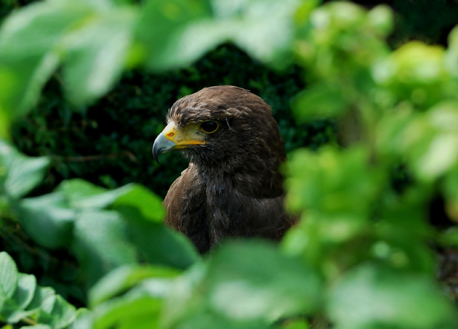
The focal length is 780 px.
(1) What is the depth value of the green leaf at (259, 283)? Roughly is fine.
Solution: Estimated at 40 centimetres.
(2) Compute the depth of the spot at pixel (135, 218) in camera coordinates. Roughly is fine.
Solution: Depth: 45 centimetres.
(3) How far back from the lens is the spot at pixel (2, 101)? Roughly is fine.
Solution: 42 centimetres, roughly.
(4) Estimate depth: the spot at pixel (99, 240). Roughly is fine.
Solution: Somewhere near 45 centimetres.
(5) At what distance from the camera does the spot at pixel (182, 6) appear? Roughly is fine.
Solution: Estimated at 42 centimetres.
